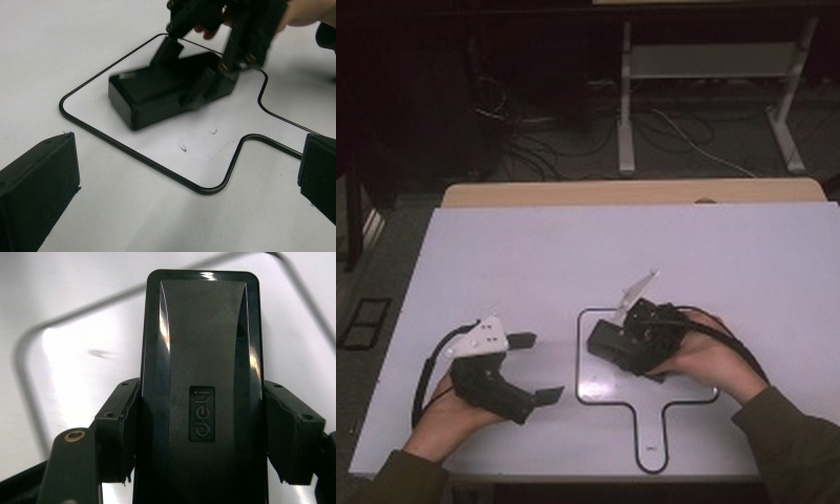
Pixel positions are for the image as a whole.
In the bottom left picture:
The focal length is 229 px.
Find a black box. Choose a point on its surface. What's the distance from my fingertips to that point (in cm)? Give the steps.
Where the fingertips would meet: at (192, 395), depth ≈ 11.2 cm
Black box: at (200, 383), depth ≈ 8.0 cm
Forward = object depth - fingertip depth = 8.0 - 11.2 = -3.2 cm
Right of the fingertips ≈ 0.0 cm
Down from the fingertips ≈ -0.6 cm
Straight-line distance = √(forward² + right² + down²) = √((-3.2)² + 0.0² + (-0.6)²) = 3.3 cm
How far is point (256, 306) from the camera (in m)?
0.085
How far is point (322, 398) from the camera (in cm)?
11.7
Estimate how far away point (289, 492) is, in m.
0.098
